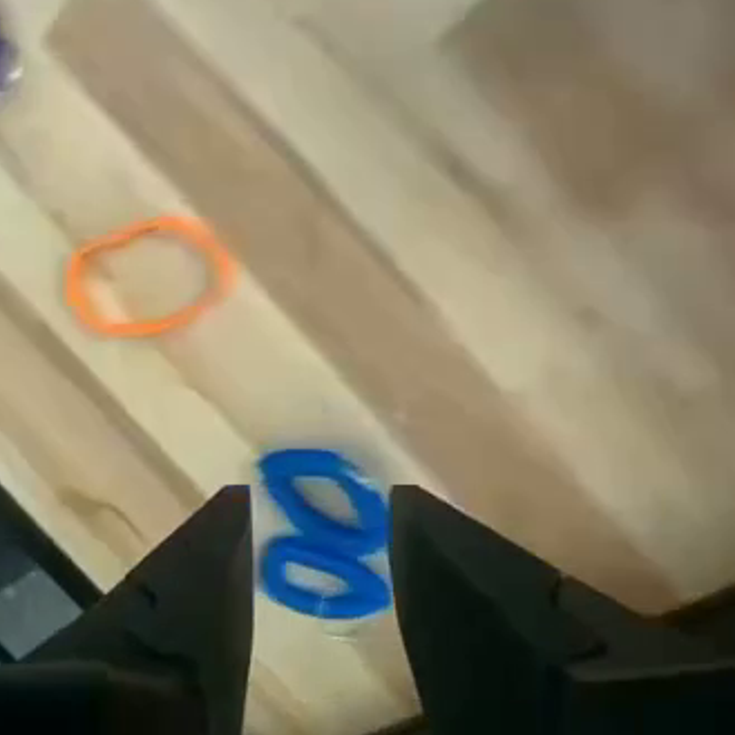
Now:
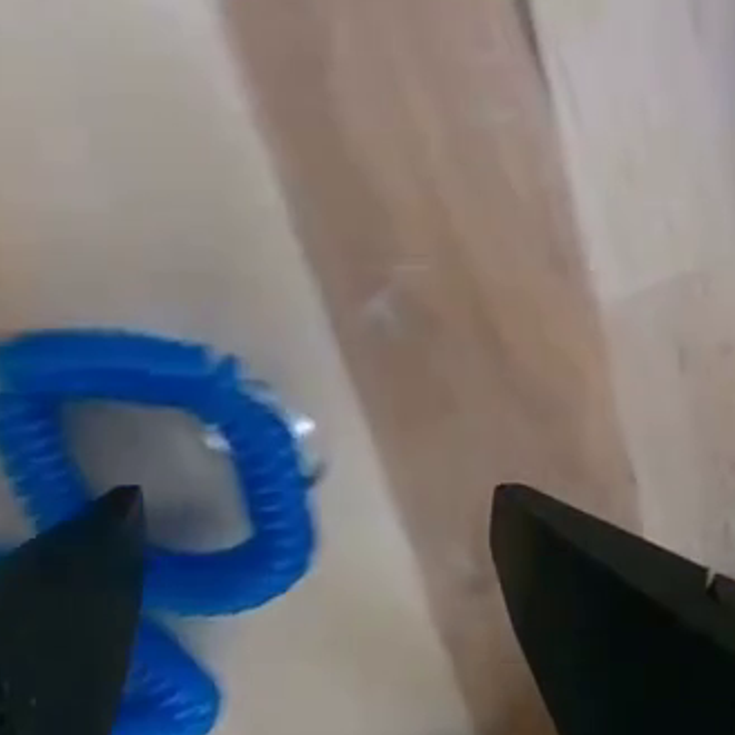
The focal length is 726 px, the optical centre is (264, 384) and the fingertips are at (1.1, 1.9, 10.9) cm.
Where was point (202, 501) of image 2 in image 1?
[347, 512]
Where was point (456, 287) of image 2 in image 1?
[435, 400]
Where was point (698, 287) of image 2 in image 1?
[559, 373]
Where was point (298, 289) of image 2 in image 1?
[366, 415]
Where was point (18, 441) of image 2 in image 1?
[271, 499]
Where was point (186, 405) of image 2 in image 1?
[327, 475]
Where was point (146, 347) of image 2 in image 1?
[308, 453]
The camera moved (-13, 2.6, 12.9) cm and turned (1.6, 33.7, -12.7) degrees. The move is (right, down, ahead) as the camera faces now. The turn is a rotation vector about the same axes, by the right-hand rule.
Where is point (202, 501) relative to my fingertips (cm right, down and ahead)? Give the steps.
In image 1: (347, 512)
Lens distortion: small
With the camera's turn undone = (347, 512) rotated by (-1.6, -33.7, 12.7) degrees = (-145, 516)
Parallax in x = -145 - 202 = -347 px
Pixels from centre = -145 - 264 = -409 px
Depth = (focal length * move right - pixels from centre * move ahead) / parallax = (726 * (-13) - (-409) * 12.9) / (-347) = (-9438 - (-5276.1)) / (-347) = -4161.9 / (-347) = 12.0 cm
Right of the camera = (x - centre x) * depth / focal length = (202 - 264) * 12.0 / 726 = -1.0 cm
Down from the camera = (y - centre y) * depth / focal length = (501 - 384) * 12.0 / 726 = 1.9 cm
From the fingertips = (right, down, depth) - fingertips = (-1.0, 1.9, 12.0) - (1.1, 1.9, 10.9) = (-2.1, 0.0, 1.1) cm
Between the fingers? maybe
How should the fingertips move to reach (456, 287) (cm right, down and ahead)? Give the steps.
In image 1: (435, 400)
Lens distortion: small
With the camera's turn undone = (435, 400) rotated by (-1.6, -33.7, 12.7) degrees = (-14, 411)
Parallax in x = -14 - 456 = -470 px
Pixels from centre = -14 - 264 = -278 px
Depth = (focal length * move right - pixels from centre * move ahead) / parallax = (726 * (-13) - (-278) * 12.9) / (-470) = (-9438 - (-3586.2)) / (-470) = -5851.8 / (-470) = 12.5 cm
Right of the camera = (x - centre x) * depth / focal length = (456 - 264) * 12.5 / 726 = 3.3 cm
Down from the camera = (y - centre y) * depth / focal length = (287 - 384) * 12.5 / 726 = -1.7 cm
From the fingertips = (right, down, depth) - fingertips = (3.3, -1.7, 12.5) - (1.1, 1.9, 10.9) = (2.2, -3.6, 1.6) cm
Between the fingers? no
